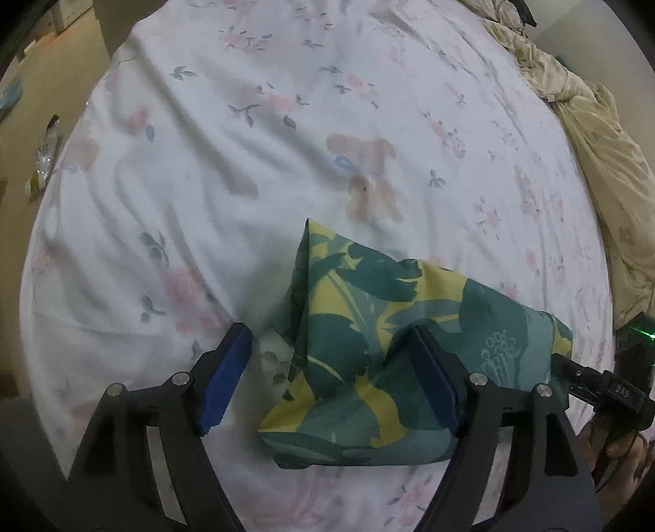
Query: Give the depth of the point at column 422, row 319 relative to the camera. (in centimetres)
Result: Close to 10.9 cm.
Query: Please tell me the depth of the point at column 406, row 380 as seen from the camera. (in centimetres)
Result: About 9.8 cm from the camera.
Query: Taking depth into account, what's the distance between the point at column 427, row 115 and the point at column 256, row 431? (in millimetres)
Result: Roughly 262 mm in a straight line.
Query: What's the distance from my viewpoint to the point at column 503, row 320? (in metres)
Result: I'd estimate 0.114 m.
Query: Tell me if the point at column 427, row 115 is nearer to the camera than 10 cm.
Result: Nope
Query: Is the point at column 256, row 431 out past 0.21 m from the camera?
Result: Nope
